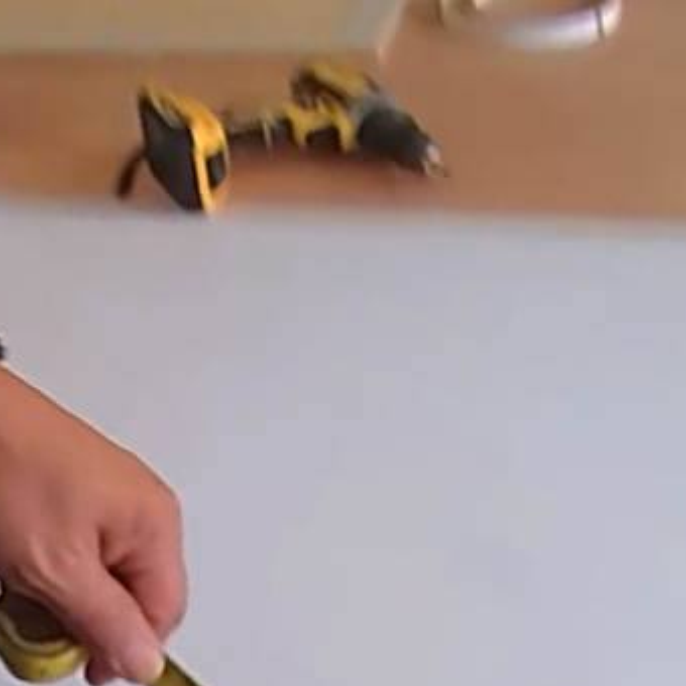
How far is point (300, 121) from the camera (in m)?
0.943
